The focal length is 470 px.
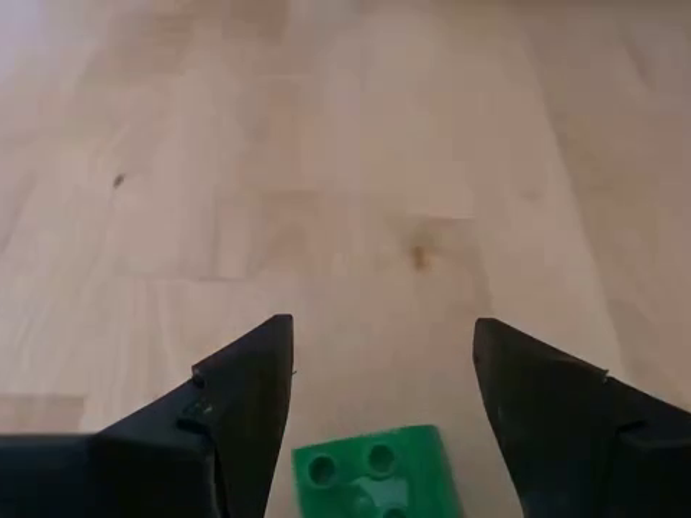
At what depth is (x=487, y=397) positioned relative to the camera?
9.8cm

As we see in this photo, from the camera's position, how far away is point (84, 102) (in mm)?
218

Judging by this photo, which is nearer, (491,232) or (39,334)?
(39,334)

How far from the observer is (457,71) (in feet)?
0.801

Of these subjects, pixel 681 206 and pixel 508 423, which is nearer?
pixel 508 423

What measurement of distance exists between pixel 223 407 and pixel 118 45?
0.243 metres

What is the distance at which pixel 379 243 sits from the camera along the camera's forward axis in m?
0.186

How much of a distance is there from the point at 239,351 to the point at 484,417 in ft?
0.326

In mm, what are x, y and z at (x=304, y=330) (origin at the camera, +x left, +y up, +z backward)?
(15, -25, -165)

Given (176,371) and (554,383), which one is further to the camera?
(176,371)

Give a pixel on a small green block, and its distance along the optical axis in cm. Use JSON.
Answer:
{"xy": [372, 468], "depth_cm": 12.3}

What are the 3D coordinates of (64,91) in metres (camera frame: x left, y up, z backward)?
(0.136, 0.081, -0.222)

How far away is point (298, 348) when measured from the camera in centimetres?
16.1

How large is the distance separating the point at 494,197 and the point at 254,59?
14.1 centimetres

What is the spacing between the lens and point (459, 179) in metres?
0.206

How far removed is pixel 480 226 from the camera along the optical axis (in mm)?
193

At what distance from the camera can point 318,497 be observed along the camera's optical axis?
12.2 cm

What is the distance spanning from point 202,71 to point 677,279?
234mm
